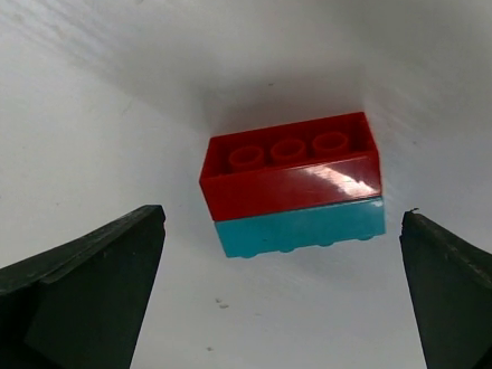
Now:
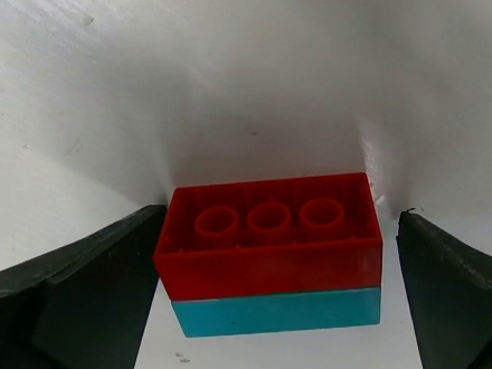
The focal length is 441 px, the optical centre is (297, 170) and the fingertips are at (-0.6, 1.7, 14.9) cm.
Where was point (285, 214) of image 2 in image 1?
[300, 145]
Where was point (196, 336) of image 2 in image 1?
[235, 256]
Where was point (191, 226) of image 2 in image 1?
[226, 161]
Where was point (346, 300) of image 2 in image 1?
[356, 210]
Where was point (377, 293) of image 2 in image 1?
[380, 202]
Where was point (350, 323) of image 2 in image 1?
[362, 234]
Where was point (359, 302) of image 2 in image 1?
[367, 212]
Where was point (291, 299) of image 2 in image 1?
[309, 211]
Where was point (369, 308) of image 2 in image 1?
[376, 217]
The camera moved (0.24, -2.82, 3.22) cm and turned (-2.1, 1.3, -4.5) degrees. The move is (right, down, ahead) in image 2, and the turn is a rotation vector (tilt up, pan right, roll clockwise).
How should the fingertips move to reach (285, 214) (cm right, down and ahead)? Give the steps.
In image 1: (300, 145)
Lens distortion: small
With the camera's turn undone = (300, 145) rotated by (2.1, -1.3, 4.5) degrees = (293, 129)
Disparity in y = 129 − 214 = -85 px
Pixels from centre = 129 − 170 = -41 px
Depth = (focal length × move down − pixels from centre × move ahead) ÷ disparity = (441 × (-2.82) − (-41) × 3.22) ÷ (-85) = (-1243.62 − (-132.02)) ÷ (-85) = -1111.6 ÷ (-85) = 13.1 cm
Right of the camera = (x − centre x) × depth ÷ focal length = (285 − 297) × 13.1 ÷ 441 = -0.4 cm
Down from the camera = (y − centre y) × depth ÷ focal length = (214 − 170) × 13.1 ÷ 441 = 1.3 cm
From the fingertips = (right, down, depth) − fingertips = (-0.4, 1.3, 13.1) − (-0.6, 1.7, 14.9) = (0.2, -0.4, -1.8) cm
Would the fingertips close on that exact spot? maybe
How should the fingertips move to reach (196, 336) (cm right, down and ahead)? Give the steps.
In image 1: (235, 256)
Lens distortion: small
With the camera's turn undone = (235, 256) rotated by (2.1, -1.3, 4.5) degrees = (219, 234)
Disparity in y = 234 − 336 = -102 px
Pixels from centre = 234 − 170 = 64 px
Depth = (focal length × move down − pixels from centre × move ahead) ÷ disparity = (441 × (-2.82) − 64 × 3.22) ÷ (-102) = (-1243.62 − 206.08) ÷ (-102) = -1449.7 ÷ (-102) = 14.2 cm
Right of the camera = (x − centre x) × depth ÷ focal length = (196 − 297) × 14.2 ÷ 441 = -3.3 cm
Down from the camera = (y − centre y) × depth ÷ focal length = (336 − 170) × 14.2 ÷ 441 = 5.3 cm
From the fingertips = (right, down, depth) − fingertips = (-3.3, 5.3, 14.2) − (-0.6, 1.7, 14.9) = (-2.7, 3.6, -0.7) cm
Would the fingertips close on that exact spot? maybe
